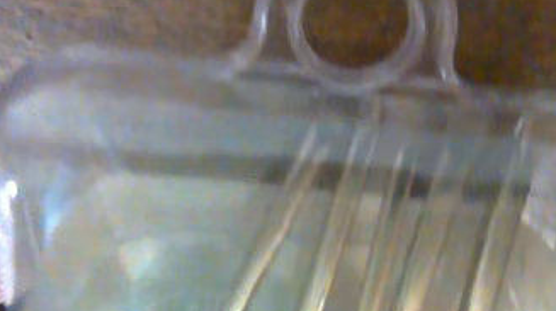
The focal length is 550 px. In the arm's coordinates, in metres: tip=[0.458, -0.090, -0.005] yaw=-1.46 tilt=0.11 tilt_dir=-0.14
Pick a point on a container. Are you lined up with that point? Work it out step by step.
Container: pixel (446, 191)
Going straight down, the gripper lands at: (359, 295)
Error right in the image ≈ 0.013 m
Error up in the image ≈ 0.022 m
Image right, in the arm's axes = (cos(yaw), sin(yaw)) = (cos(-1.46), sin(-1.46)) = (0.111, -0.994)
Image up, in the arm's axes = (-sin(yaw), cos(yaw)) = (0.994, 0.111)
Move = error right × image right + error up × image up = 0.013 × (0.111, -0.994) + 0.022 × (0.994, 0.111) = (0.023, -0.010) m
Goal = tip + move = (0.458, -0.090) + (0.023, -0.010) = (0.481, -0.100) m
Distance to move = √(0.023² + (-0.010)²) = 0.025 m
Lined up (within 0.02 m)? 0.025 ≥ 0.02, so no
